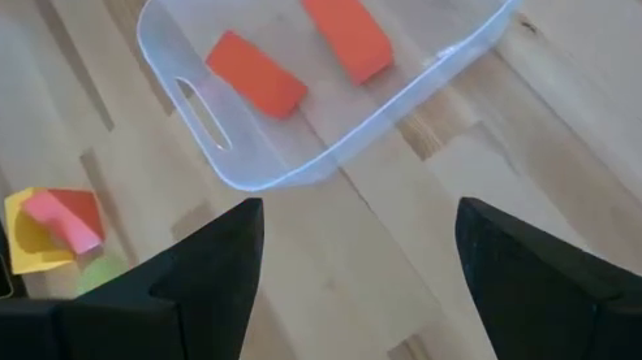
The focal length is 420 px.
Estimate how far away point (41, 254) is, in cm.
31.3
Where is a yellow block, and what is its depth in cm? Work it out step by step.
Position in the image: (37, 255)
Endpoints: (17, 194), (45, 269)
Size in the image = sqrt((45 - 17)**2 + (269 - 194)**2) = 80 px
Actual size ~ 6.3 cm
Distance from the camera = focal length * actual size / size in the image = 420 * 6.3 / 80 = 33.1 cm
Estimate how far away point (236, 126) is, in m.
0.311
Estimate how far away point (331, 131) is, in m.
0.288
